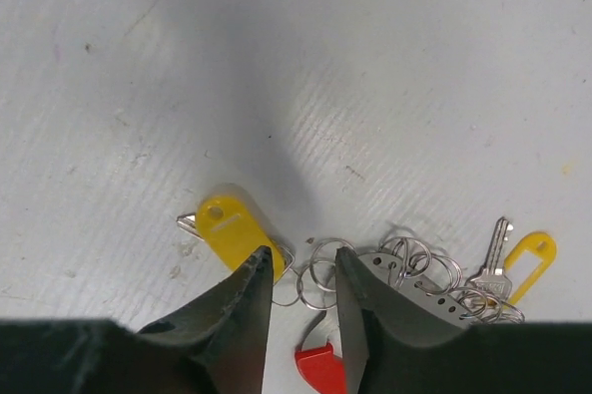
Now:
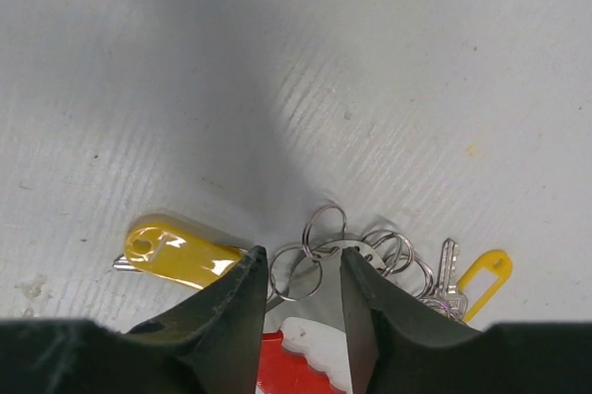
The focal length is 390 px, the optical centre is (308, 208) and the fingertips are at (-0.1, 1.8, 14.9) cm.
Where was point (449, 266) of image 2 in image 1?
[500, 246]
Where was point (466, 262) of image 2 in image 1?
[512, 243]
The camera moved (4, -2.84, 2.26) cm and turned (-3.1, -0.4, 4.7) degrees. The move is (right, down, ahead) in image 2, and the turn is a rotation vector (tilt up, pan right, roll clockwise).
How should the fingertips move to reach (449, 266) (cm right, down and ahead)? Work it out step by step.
Same point in image 1: (500, 246)
Lens distortion: small
Corrected for the turn = (500, 246) rotated by (3.1, 0.4, -4.7) degrees = (504, 209)
Disparity in y = 209 - 266 = -57 px
Pixels from centre = 209 - 208 = 1 px
Depth = (focal length * move down - pixels from centre * move ahead) / disparity = (390 * (-2.84) - 1 * 2.26) / (-57) = (-1107.6 - 2.26) / (-57) = -1109.86 / (-57) = 19.5 cm
Right of the camera = (x - centre x) * depth / focal length = (449 - 308) * 19.5 / 390 = 7.0 cm
Down from the camera = (y - centre y) * depth / focal length = (266 - 208) * 19.5 / 390 = 2.9 cm
From the fingertips = (right, down, depth) - fingertips = (7.0, 2.9, 19.5) - (-0.1, 1.8, 14.9) = (7.1, 1.1, 4.6) cm
Between the fingers? no
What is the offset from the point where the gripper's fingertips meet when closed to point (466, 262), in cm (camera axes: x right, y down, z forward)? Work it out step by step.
Same point in image 1: (512, 243)
Lens distortion: small
Corrected for the turn = (512, 243) rotated by (3.1, 0.4, -4.7) degrees = (516, 205)
Disparity in y = 205 - 262 = -57 px
Pixels from centre = 205 - 208 = -3 px
Depth = (focal length * move down - pixels from centre * move ahead) / disparity = (390 * (-2.84) - (-3) * 2.26) / (-57) = (-1107.6 - (-6.78)) / (-57) = -1100.82 / (-57) = 19.3 cm
Right of the camera = (x - centre x) * depth / focal length = (466 - 308) * 19.3 / 390 = 7.8 cm
Down from the camera = (y - centre y) * depth / focal length = (262 - 208) * 19.3 / 390 = 2.7 cm
From the fingertips = (right, down, depth) - fingertips = (7.8, 2.7, 19.3) - (-0.1, 1.8, 14.9) = (7.9, 0.9, 4.4) cm
Between the fingers? no
